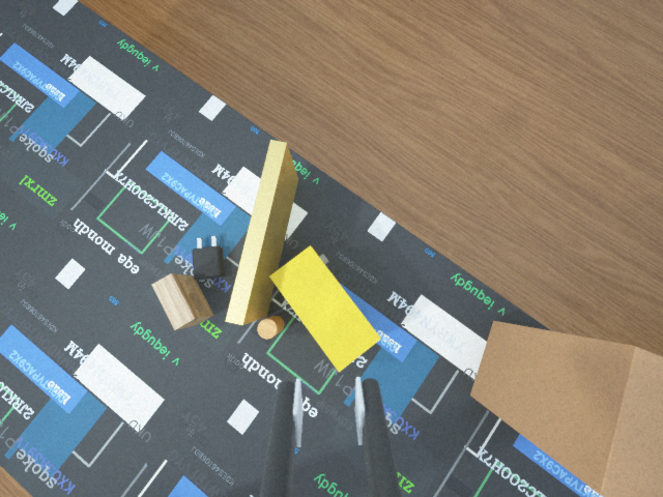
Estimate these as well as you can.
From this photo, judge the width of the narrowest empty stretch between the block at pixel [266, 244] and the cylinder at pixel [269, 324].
0.5cm
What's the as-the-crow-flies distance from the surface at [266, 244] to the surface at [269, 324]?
10.7cm
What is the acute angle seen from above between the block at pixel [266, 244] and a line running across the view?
78 degrees
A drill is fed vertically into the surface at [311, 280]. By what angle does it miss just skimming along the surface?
90 degrees
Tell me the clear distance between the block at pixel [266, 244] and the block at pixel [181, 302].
5.9cm
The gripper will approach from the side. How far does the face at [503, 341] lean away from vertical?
0 degrees
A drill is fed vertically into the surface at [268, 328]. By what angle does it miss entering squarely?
0 degrees
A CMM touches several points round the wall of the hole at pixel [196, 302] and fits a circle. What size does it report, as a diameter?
3.1cm
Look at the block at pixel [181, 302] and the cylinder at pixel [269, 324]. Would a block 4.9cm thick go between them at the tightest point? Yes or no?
Yes
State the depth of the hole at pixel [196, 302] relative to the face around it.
0.7cm
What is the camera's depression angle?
81 degrees
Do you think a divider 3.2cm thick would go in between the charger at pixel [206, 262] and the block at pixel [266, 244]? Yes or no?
Yes
